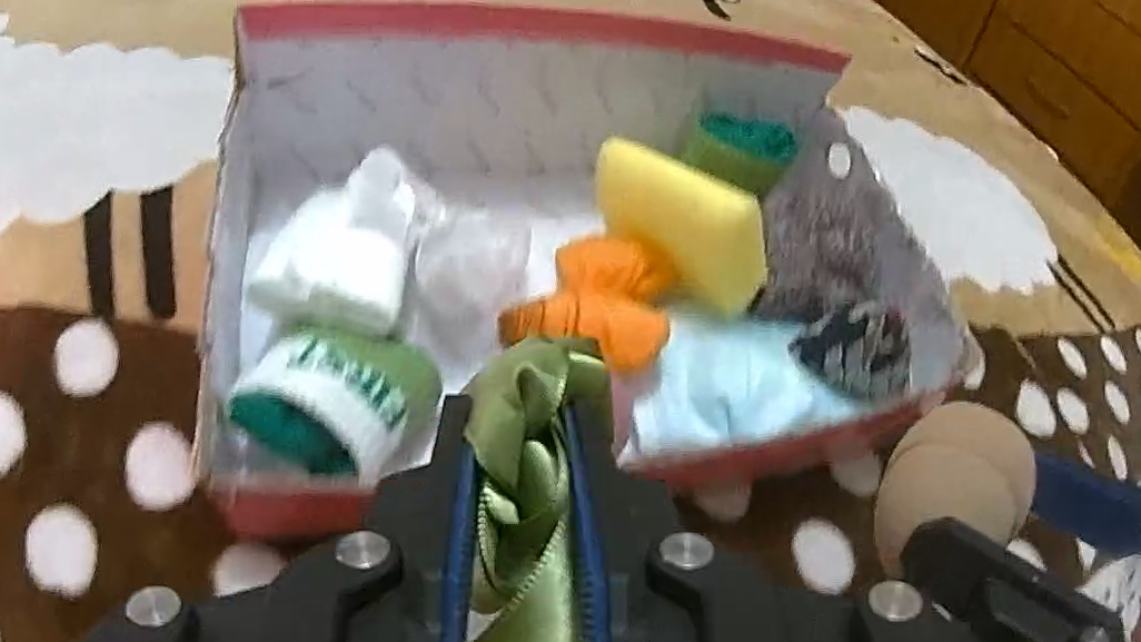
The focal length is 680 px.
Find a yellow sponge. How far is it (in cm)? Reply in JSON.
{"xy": [704, 223], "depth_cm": 23.7}
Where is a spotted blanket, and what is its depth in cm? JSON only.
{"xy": [6, 102], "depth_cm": 33.5}
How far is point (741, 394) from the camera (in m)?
0.23
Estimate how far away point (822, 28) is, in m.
0.67
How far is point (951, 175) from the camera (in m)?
0.46
